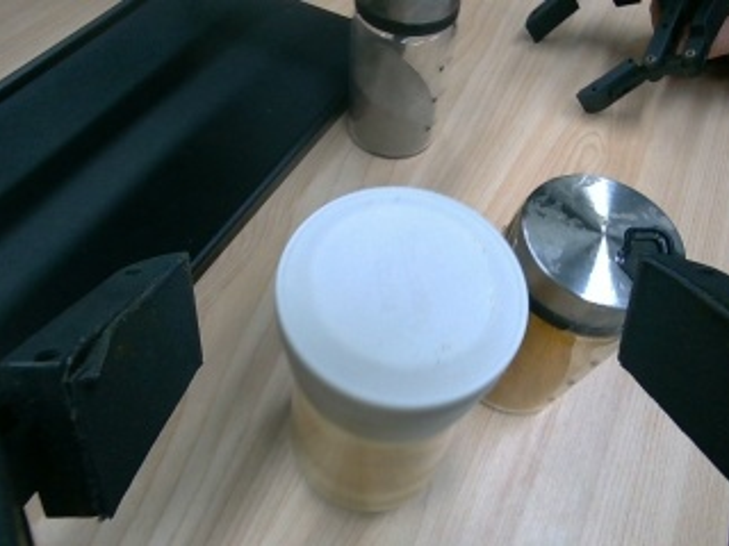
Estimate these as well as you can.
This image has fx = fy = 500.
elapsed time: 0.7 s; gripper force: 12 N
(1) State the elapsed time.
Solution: The elapsed time is 0.7 s.
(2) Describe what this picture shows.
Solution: A robot gripper's black jaws are on either side of a white-lidded jar on a light wood surface, with two metal-topped containers, a black tray-like object and part of another black gripper nearby.
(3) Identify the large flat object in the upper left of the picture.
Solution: It is a black tray.
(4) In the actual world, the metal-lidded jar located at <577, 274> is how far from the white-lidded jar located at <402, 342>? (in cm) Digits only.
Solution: 8.3
